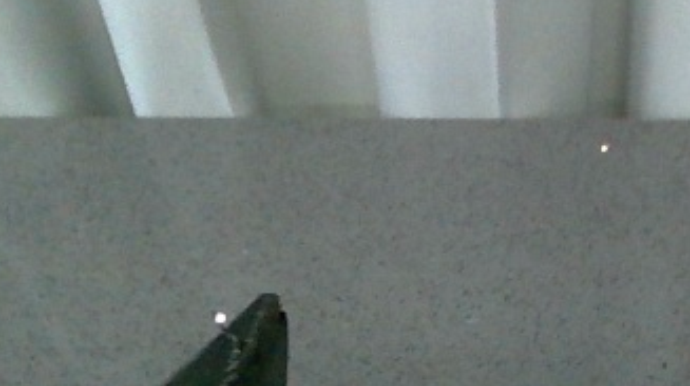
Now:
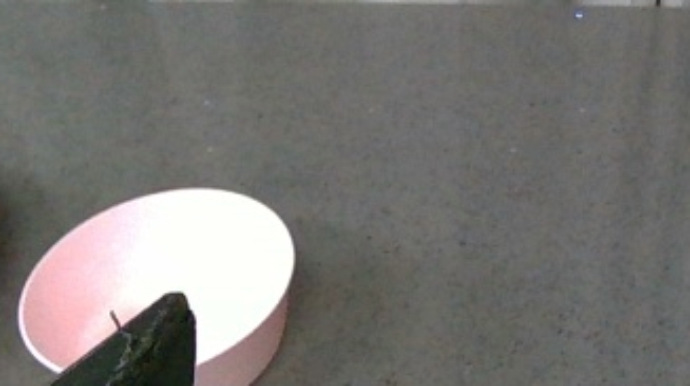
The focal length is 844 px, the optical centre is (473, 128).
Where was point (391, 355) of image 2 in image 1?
out of view
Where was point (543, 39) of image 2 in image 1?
[604, 177]
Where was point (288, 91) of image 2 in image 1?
[299, 268]
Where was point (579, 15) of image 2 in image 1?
[644, 138]
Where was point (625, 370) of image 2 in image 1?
out of view
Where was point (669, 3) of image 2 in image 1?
out of view
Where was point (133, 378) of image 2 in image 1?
on the gripper
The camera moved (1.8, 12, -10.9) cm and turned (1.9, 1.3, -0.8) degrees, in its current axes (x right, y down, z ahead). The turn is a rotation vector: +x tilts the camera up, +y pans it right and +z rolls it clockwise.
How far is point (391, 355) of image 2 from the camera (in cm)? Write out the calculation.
Same point in image 1: out of view, so can't triangulate
Estimated depth ≈ 39.0 cm
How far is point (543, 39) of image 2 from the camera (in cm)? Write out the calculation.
Same point in image 1: (604, 177)
Lens distortion: small
Corrected for the turn = (604, 177) rotated by (-1.9, -1.3, 0.8) degrees = (584, 207)
Parallax in y = 207 − 39 = 168 px
Pixels from centre = 207 − 128 = 79 px
Depth = (focal length × move down − pixels from centre × move ahead) / parallax = (844 × 12 − 79 × (-10.9)) / 168 = (10128 − (-861.1)) / 168 = 10989.1 / 168 = 65.4 cm
